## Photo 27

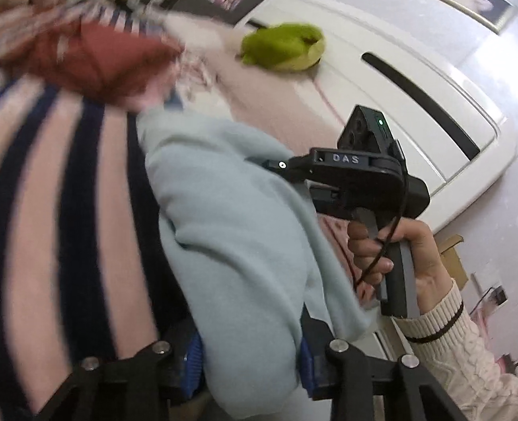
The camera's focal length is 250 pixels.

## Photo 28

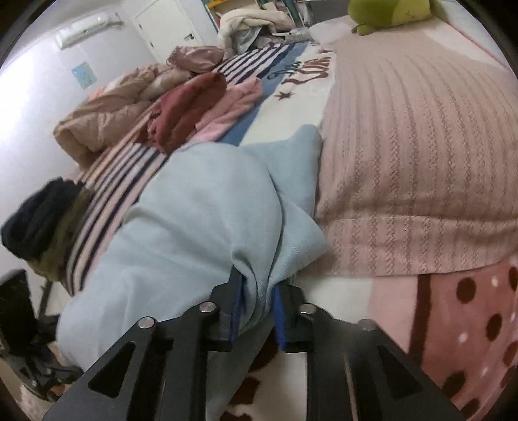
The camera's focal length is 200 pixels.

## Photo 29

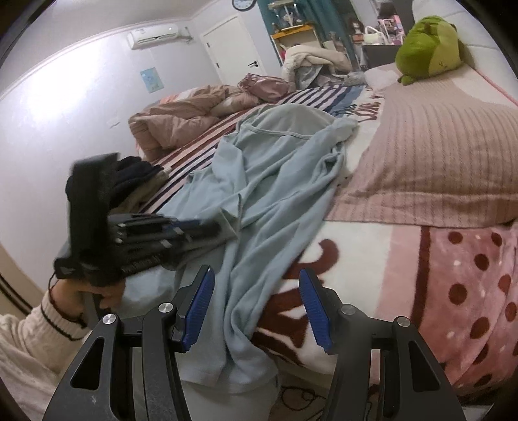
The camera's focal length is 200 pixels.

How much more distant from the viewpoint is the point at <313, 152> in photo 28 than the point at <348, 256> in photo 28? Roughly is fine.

around 20 mm

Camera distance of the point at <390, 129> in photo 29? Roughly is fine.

around 188 mm

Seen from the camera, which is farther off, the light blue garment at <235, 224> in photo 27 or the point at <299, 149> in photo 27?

the point at <299, 149> in photo 27

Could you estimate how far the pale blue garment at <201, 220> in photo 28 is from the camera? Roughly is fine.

around 118 mm

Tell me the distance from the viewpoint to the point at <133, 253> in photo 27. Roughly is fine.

around 148 mm

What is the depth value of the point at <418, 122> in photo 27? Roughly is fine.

around 601 mm

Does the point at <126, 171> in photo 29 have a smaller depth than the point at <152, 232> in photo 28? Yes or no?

no

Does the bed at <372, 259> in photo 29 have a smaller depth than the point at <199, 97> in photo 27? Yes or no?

yes

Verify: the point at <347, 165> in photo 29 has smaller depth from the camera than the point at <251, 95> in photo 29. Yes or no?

yes

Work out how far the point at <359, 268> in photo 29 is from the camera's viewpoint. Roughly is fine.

around 154 mm

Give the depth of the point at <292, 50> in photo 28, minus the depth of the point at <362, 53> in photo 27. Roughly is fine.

-123 mm

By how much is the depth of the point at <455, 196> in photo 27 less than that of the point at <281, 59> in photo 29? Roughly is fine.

1561 mm

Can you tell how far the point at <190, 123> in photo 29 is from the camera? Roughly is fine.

around 898 mm

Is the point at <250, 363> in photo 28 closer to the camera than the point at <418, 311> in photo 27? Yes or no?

yes

